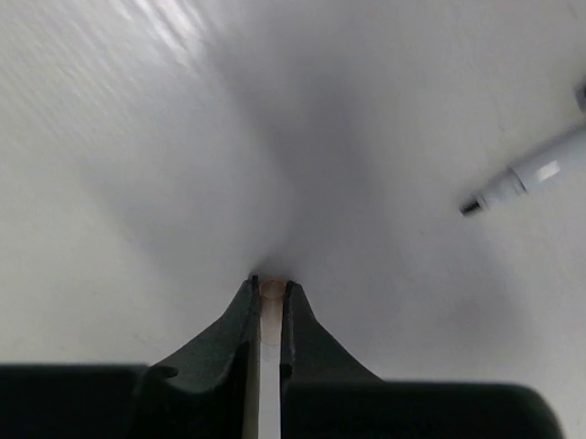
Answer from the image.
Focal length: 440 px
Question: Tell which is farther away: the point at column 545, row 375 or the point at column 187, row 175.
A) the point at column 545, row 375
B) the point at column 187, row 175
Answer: A

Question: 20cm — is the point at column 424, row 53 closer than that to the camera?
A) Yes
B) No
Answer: A

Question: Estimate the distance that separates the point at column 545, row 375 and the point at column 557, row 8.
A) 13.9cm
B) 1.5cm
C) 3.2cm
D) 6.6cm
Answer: A

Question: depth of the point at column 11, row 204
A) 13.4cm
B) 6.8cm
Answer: A

